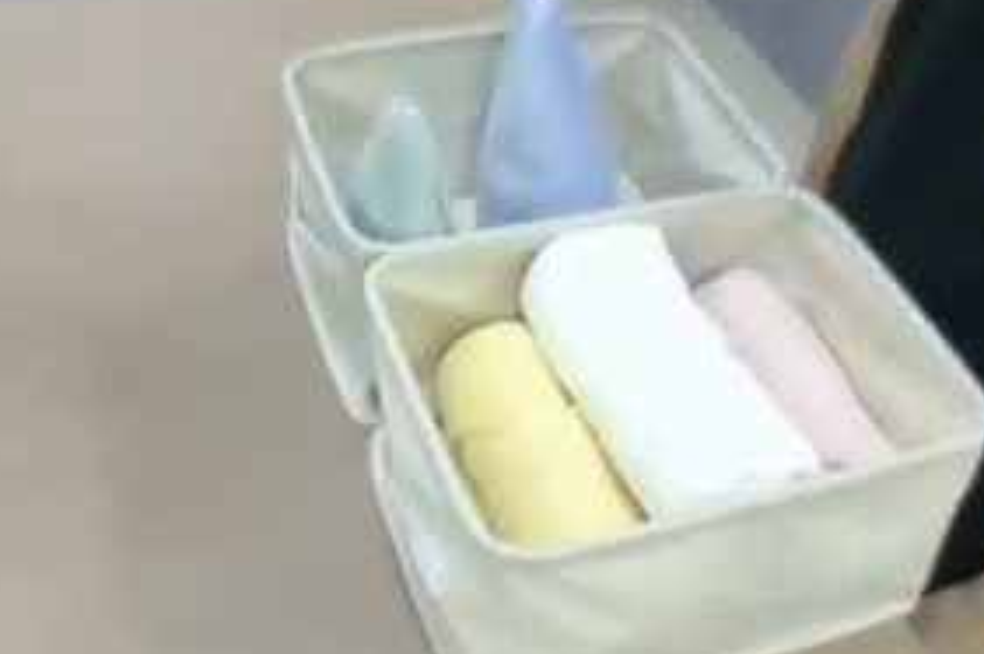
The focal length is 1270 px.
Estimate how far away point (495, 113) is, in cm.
83.5
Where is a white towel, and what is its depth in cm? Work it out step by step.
Pixel: (688, 424)
Edges: (594, 419), (720, 330)
Size in the image = √((720 − 594)² + (419 − 330)²) = 154 px
Actual size ≈ 8.2 cm
Depth = focal length × actual size ÷ size in the image = 1270 × 8.2 ÷ 154 = 67.6 cm
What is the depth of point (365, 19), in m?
1.11
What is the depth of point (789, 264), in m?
0.75
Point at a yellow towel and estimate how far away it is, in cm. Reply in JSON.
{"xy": [548, 487], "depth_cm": 66.1}
